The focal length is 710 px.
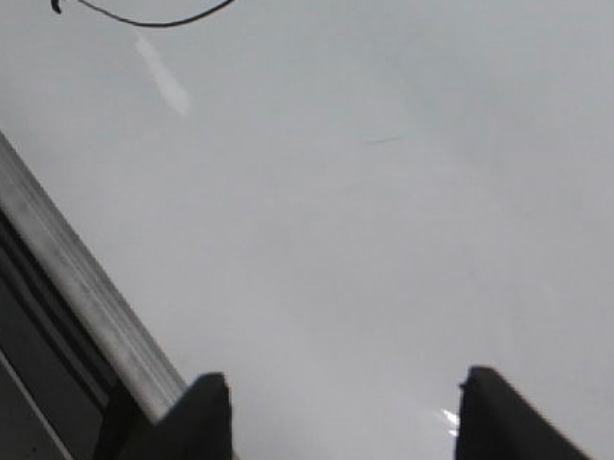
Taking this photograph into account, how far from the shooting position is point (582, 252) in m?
0.26

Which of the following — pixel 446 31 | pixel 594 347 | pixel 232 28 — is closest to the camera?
pixel 594 347

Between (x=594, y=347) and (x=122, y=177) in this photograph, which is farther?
(x=122, y=177)

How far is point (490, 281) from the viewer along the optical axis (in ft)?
0.88

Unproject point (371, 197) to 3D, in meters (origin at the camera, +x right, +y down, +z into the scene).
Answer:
(0.026, -0.013, 0.283)

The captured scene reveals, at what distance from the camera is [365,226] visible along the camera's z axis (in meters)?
0.28

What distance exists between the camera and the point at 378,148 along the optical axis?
0.933 ft

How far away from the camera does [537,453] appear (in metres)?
0.09

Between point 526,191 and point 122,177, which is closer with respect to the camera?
point 526,191

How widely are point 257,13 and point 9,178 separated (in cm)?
13.2

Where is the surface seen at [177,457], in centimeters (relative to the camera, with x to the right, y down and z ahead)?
(-1.5, 2.7, 8.6)

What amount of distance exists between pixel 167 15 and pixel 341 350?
164 mm

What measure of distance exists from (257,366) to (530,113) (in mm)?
148

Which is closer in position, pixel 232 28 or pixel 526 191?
pixel 526 191

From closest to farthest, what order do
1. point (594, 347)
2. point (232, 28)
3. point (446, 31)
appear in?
1. point (594, 347)
2. point (446, 31)
3. point (232, 28)

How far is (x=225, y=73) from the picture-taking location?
306mm

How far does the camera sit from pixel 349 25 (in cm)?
29.3

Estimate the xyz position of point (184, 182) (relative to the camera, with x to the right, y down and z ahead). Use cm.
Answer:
(-5.2, -2.0, 30.7)

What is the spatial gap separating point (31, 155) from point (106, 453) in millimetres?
321

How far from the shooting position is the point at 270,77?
300 millimetres

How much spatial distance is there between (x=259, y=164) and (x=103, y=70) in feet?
0.28

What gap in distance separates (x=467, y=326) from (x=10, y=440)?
1.02 meters

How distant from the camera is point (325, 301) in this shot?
28.4 cm
